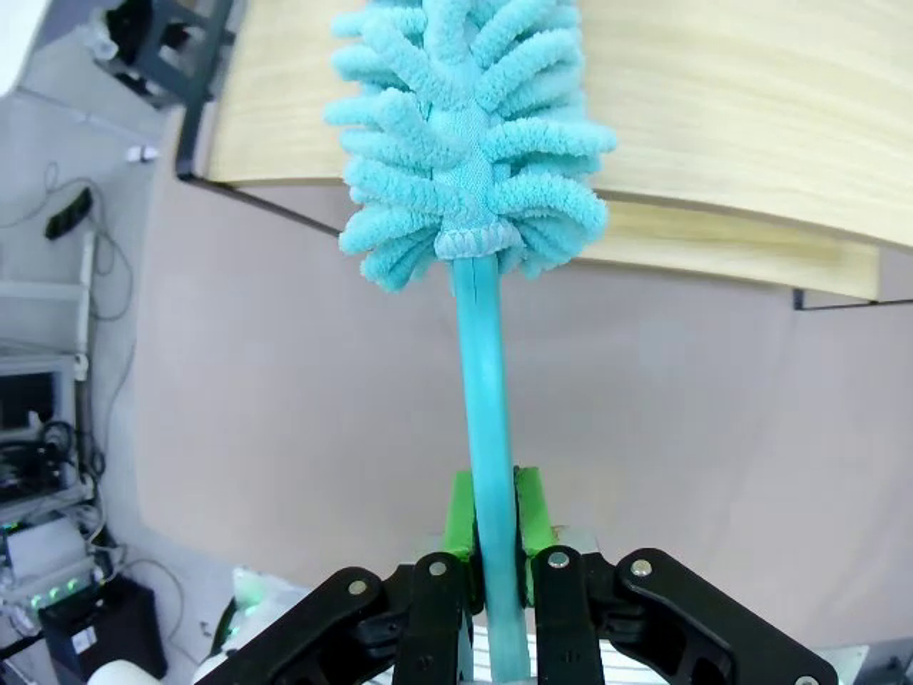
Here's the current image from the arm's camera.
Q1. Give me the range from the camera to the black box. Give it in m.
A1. Approx. 1.342 m

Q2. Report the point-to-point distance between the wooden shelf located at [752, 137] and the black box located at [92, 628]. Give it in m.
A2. Approx. 2.180 m

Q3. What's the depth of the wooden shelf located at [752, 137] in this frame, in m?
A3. Approx. 0.154 m

